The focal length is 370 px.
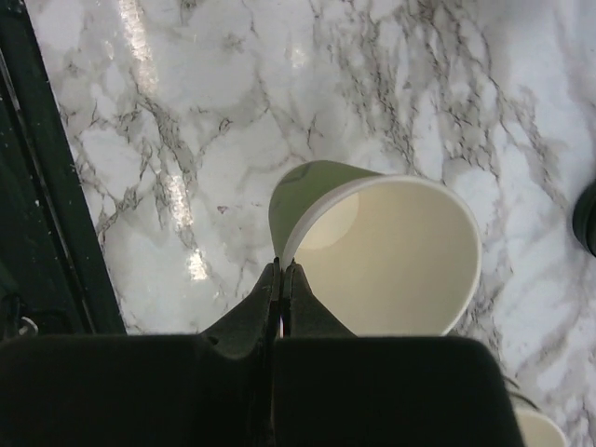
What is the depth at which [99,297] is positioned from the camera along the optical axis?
324 mm

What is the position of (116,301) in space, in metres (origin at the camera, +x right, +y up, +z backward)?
(-0.164, -0.068, -0.325)

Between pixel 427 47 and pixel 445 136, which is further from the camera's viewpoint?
pixel 445 136

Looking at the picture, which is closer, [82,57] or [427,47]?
[82,57]

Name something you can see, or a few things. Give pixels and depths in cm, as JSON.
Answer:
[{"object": "unlidded cup", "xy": [373, 250], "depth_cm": 20.8}]

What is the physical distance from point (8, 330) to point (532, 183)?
483mm

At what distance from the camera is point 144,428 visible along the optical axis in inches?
1.15

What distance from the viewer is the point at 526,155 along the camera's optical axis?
1.066ft

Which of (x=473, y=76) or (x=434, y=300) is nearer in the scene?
(x=434, y=300)

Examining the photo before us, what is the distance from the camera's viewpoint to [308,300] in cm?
10.3

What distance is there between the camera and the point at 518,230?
1.131 ft

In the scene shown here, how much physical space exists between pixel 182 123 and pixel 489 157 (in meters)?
0.26

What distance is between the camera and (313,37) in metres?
0.28

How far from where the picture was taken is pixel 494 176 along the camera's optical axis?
327mm

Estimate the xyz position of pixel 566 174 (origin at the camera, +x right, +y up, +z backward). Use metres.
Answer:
(0.246, 0.047, -0.334)

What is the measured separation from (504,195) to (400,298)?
0.684ft

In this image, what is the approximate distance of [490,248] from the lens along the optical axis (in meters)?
0.35

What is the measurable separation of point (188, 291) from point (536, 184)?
1.092 ft
